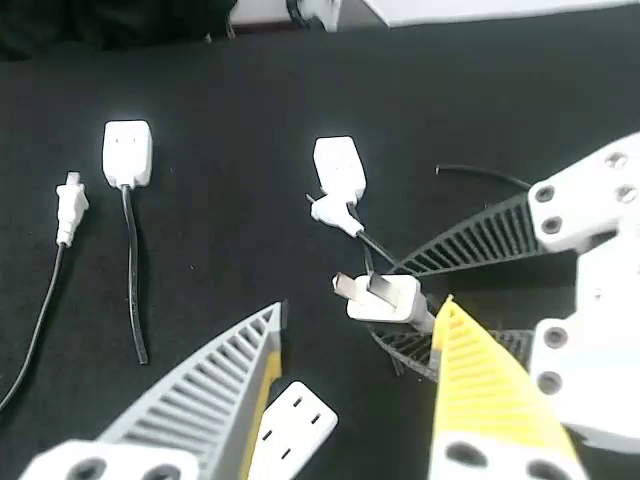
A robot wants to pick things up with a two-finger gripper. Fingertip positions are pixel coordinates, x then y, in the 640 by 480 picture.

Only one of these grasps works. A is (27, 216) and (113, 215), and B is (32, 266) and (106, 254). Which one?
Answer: A

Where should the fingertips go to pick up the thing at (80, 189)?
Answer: [[44, 222], [101, 217]]

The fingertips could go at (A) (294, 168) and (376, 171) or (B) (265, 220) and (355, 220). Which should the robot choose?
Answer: A

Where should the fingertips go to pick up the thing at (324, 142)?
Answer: [[291, 201], [381, 189]]

